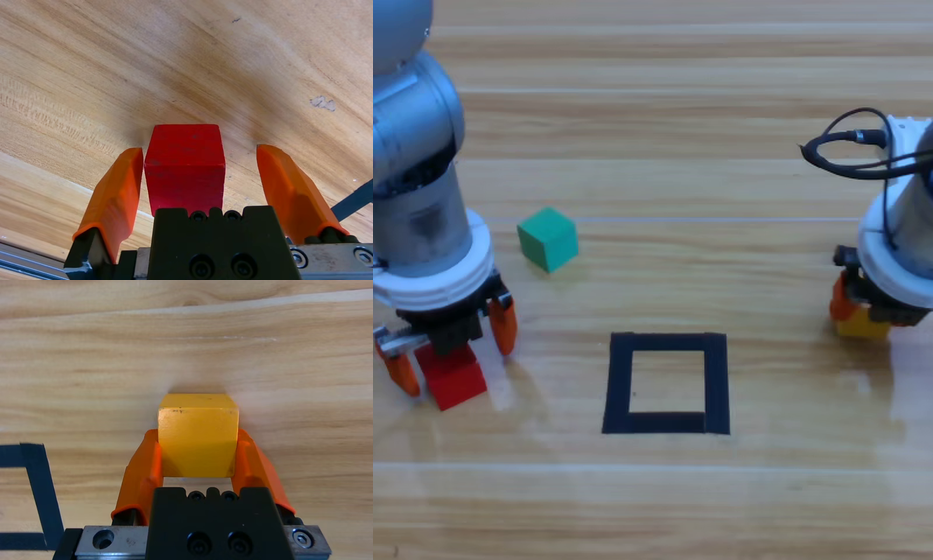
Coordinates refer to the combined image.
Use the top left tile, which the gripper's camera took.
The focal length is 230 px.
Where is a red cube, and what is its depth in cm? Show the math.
Location: (185, 166)
Edges: (144, 170), (225, 167)
Apparent size = √((225 - 144)² + (170 - 167)²) = 81 px
True size ≈ 3.8 cm
Distance = focal length · true size / apparent size = 230 · 3.8 / 81 = 10.8 cm
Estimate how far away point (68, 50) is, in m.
0.121
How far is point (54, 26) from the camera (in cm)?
11.5
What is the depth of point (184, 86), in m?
0.130
